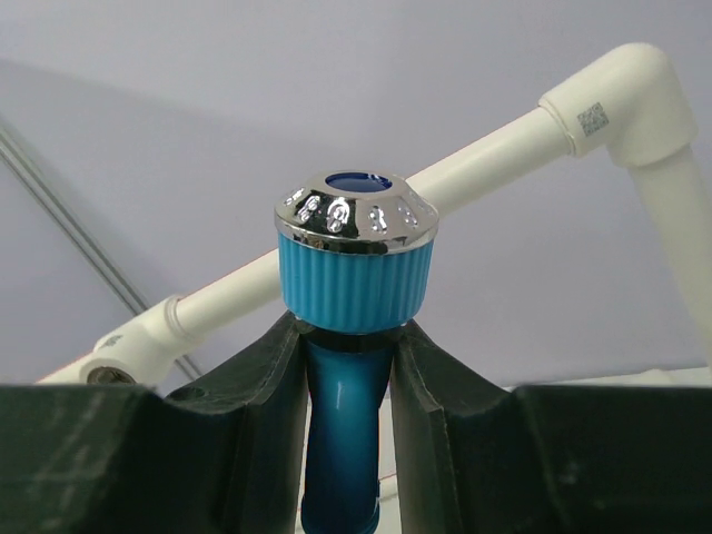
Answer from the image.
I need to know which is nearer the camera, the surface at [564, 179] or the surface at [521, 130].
surface at [521, 130]
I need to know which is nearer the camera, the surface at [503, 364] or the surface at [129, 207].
surface at [503, 364]
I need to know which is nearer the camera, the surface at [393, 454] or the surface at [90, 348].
surface at [393, 454]
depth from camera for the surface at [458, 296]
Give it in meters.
0.575
